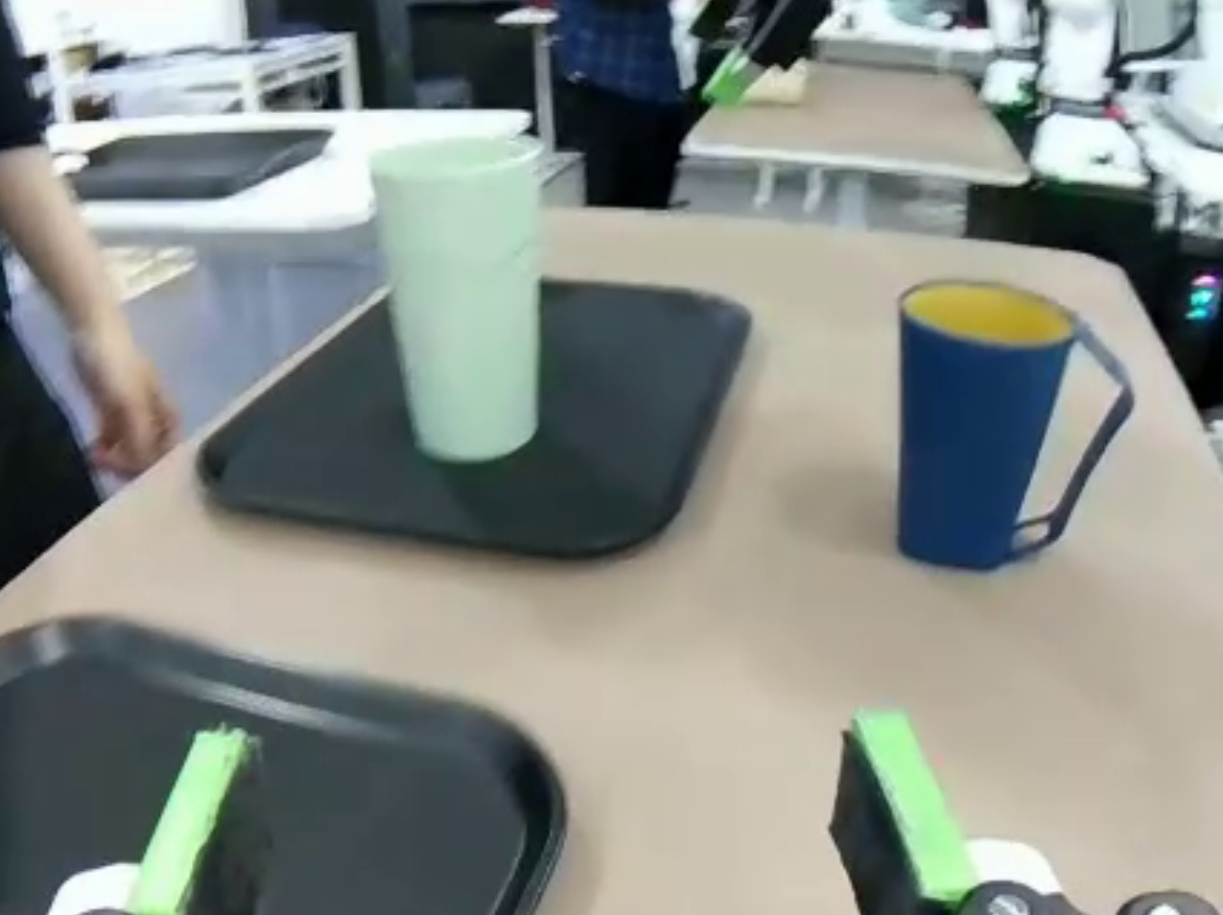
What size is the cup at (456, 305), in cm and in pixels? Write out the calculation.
Real span ≈ 17.0 cm
Opposite edges: (456, 139), (456, 461)
Apparent span = 461 − 139 = 322 px
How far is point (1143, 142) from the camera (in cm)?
178.1
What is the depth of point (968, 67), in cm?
338.4
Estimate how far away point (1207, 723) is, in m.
0.35
